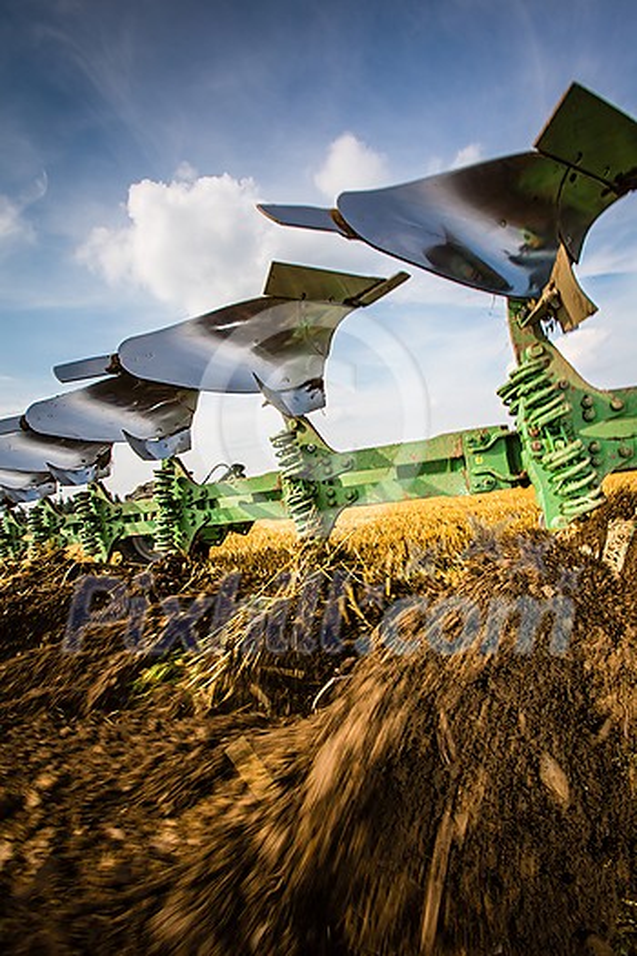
**Question:** How long is the green coil spring at [552, 434] in reality? In meters, please.
**Answer:** 0.40

**Question:** camera to the moldboard plow blade at [261, 339] distance pls
In meters, please.
**Answer:** 2.56

**Question:** How wide does the green coil spring at [552, 434] measure? In meters, please.
**Answer:** 0.12

**Question:** Give me the width of the moldboard plow blade at [261, 339], please. In meters, please.
**Answer:** 0.46

